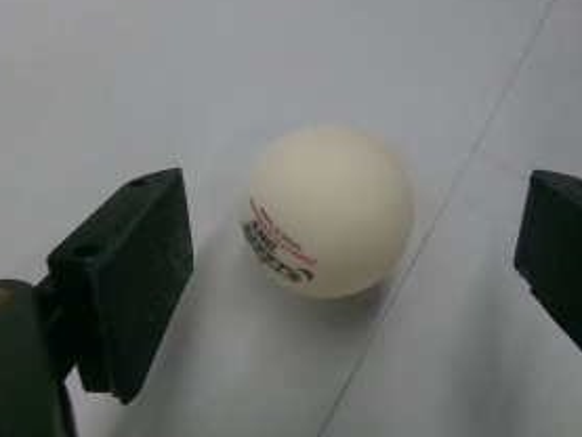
> How wide do my fingers need to spread to hold the ball? Reply in plain English.
The width across the ball works out to 3.6 cm.
> depth from camera for the ball
Reply in plain English.
The depth of the ball is 8.9 cm.
